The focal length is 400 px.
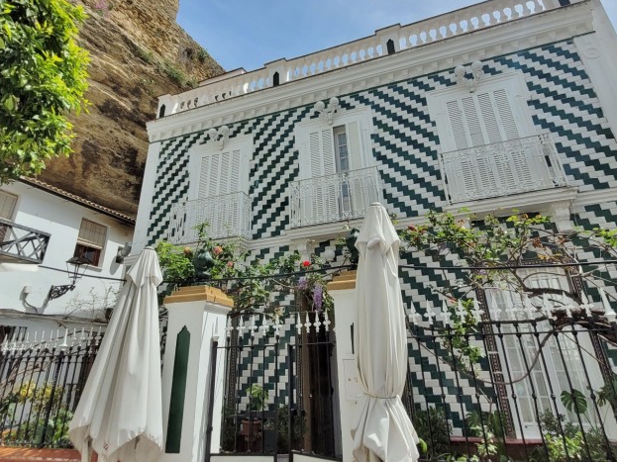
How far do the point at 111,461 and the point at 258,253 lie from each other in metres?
5.71

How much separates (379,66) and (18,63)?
25.8ft

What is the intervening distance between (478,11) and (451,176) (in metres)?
4.25

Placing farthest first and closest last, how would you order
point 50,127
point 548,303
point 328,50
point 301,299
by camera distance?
1. point 328,50
2. point 301,299
3. point 548,303
4. point 50,127

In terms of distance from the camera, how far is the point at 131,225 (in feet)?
45.8

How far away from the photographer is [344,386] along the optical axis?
4.05 meters

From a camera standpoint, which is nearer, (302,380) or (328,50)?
(302,380)

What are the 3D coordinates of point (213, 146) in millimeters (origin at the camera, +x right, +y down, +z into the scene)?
(-2697, -2457, 11010)

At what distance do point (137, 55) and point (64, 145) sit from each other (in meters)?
11.1

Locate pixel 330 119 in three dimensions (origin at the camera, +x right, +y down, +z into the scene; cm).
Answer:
(54, -289, 976)

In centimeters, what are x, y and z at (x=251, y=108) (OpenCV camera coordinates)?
(-162, -351, 1079)

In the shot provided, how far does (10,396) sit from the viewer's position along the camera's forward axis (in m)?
6.20

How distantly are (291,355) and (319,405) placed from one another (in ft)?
12.7

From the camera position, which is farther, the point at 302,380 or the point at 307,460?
the point at 302,380

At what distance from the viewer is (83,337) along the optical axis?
536 centimetres

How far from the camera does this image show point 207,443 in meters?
4.49

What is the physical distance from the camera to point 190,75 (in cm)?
1807

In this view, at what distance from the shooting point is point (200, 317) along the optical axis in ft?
14.9

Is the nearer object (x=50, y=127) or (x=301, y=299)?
(x=50, y=127)

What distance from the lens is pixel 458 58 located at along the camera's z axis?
8842mm

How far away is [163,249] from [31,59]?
18.3ft

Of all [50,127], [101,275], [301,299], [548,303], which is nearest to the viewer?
[50,127]

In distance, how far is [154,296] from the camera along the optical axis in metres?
4.55
